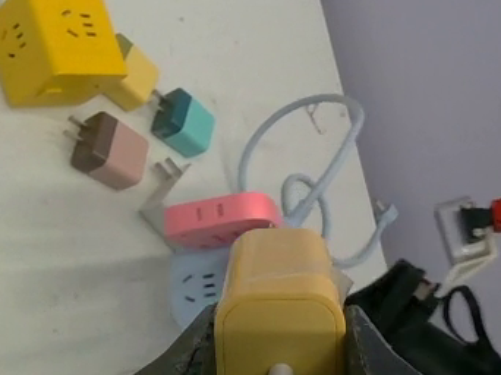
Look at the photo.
Which side of the teal charger, left or right from the camera's view, can a gripper come in from sideways with no risk of bumping the yellow cube socket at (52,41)? -> Right.
Sorting the image centre and the yellow cube socket by x ascending, which comes first, the object or the centre? -> The object.
If a robot used the teal charger's position as its estimate of where the yellow plug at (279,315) is, which way would that estimate be off in the image, left or right? -> Left.
If the image is read out row by row starting from the top, is the yellow cube socket reached before the yellow plug? -> Yes.
Would it be correct to say the teal charger sits farther from the lens than the yellow plug? -> Yes.
Using screen coordinates where y increases downward, is the dy needed to move a cursor from the yellow cube socket to the yellow plug negative or positive? -> Positive.
